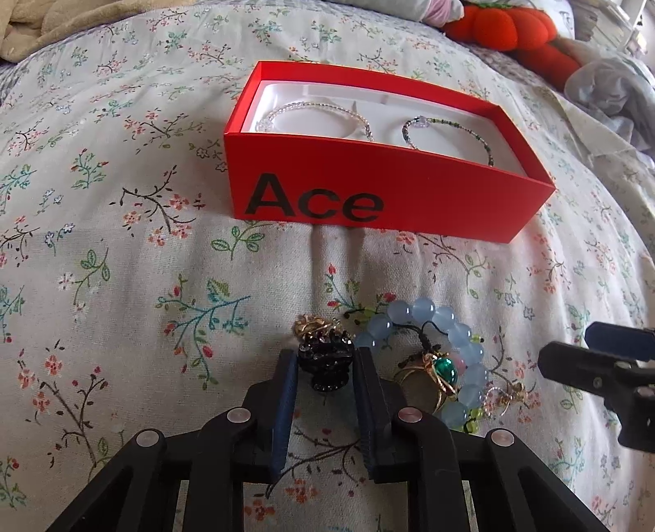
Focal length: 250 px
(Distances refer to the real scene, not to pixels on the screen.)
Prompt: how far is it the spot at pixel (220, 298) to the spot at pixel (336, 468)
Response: About 3.6 inches.

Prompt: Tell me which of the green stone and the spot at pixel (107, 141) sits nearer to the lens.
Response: Should be the green stone.

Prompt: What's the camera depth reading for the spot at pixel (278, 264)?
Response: Roughly 6.0 inches from the viewpoint.

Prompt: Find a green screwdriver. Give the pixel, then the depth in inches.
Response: No green screwdriver in view, so I can't say.

